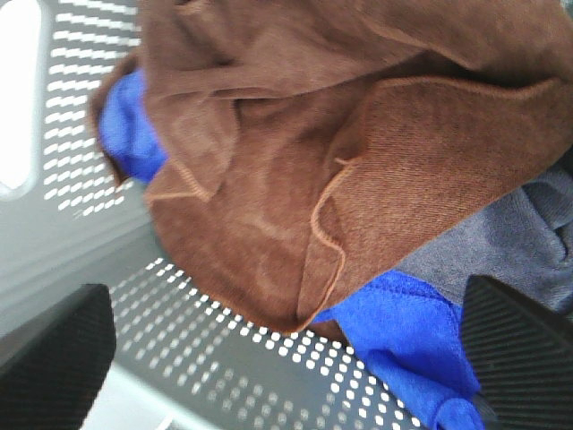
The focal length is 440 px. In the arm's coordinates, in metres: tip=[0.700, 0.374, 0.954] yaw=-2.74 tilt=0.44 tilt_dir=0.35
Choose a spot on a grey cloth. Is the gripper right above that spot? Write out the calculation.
Grey cloth: pixel (501, 242)
Spot straight below the gripper: (396, 169)
Gap right in the picture ≈ 0.062 m
Gap up in the picture ≈ -0.036 m
Picture right, in the arm's axes = (cos(yaw), sin(yaw)) = (cos(-2.74), sin(-2.74)) = (-0.920, -0.391)
Picture up, in the arm's axes = (-sin(yaw), cos(yaw)) = (0.391, -0.920)
Move = gap right * picture right + gap up * picture up = 0.062 * (-0.920, -0.391) + (-0.036) * (0.391, -0.920) = (-0.071, 0.009) m
New position = tip + move = (0.700, 0.374) + (-0.071, 0.009) = (0.629, 0.383) m
Length of the move = sqrt((-0.071)^2 + 0.009^2) = 0.072 m
Lined up (within 0.02 m)? 0.072 >= 0.02, so no
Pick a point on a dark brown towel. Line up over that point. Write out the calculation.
Dark brown towel: pixel (295, 161)
Spot straight below the gripper: (396, 169)
Gap right in the picture ≈ -0.062 m
Gap up in the picture ≈ -0.002 m
Picture right, in the arm's axes = (cos(yaw), sin(yaw)) = (cos(-2.74), sin(-2.74)) = (-0.920, -0.391)
Picture up, in the arm's axes = (-sin(yaw), cos(yaw)) = (0.391, -0.920)
Move = gap right * picture right + gap up * picture up = -0.062 * (-0.920, -0.391) + (-0.002) * (0.391, -0.920) = (0.056, 0.026) m
New position = tip + move = (0.700, 0.374) + (0.056, 0.026) = (0.756, 0.400) m
Length of the move = sqrt(0.056^2 + 0.026^2) = 0.062 m
Lined up already (within 0.02 m)? 0.062 >= 0.02, so no
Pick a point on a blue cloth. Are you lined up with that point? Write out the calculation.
Blue cloth: pixel (403, 331)
Spot straight below the gripper: (396, 169)
Gap right in the picture ≈ 0.015 m
Gap up in the picture ≈ -0.104 m
Picture right, in the arm's axes = (cos(yaw), sin(yaw)) = (cos(-2.74), sin(-2.74)) = (-0.920, -0.391)
Picture up, in the arm's axes = (-sin(yaw), cos(yaw)) = (0.391, -0.920)
Move = gap right * picture right + gap up * picture up = 0.015 * (-0.920, -0.391) + (-0.104) * (0.391, -0.920) = (-0.054, 0.090) m
New position = tip + move = (0.700, 0.374) + (-0.054, 0.090) = (0.646, 0.464) m
Length of the move = sqrt((-0.054)^2 + 0.090^2) = 0.105 m
Lined up (within 0.02 m)? 0.105 >= 0.02, so no
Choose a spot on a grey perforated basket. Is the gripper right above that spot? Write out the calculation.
Grey perforated basket: pixel (224, 358)
Spot straight below the gripper: (396, 169)
Gap right in the picture ≈ -0.086 m
Gap up in the picture ≈ -0.122 m
Picture right, in the arm's axes = (cos(yaw), sin(yaw)) = (cos(-2.74), sin(-2.74)) = (-0.920, -0.391)
Picture up, in the arm's axes = (-sin(yaw), cos(yaw)) = (0.391, -0.920)
Move = gap right * picture right + gap up * picture up = -0.086 * (-0.920, -0.391) + (-0.122) * (0.391, -0.920) = (0.031, 0.146) m
New position = tip + move = (0.700, 0.374) + (0.031, 0.146) = (0.731, 0.520) m
Length of the move = sqrt(0.031^2 + 0.146^2) = 0.149 m
Lined up (within 0.02 m)? 0.149 >= 0.02, so no
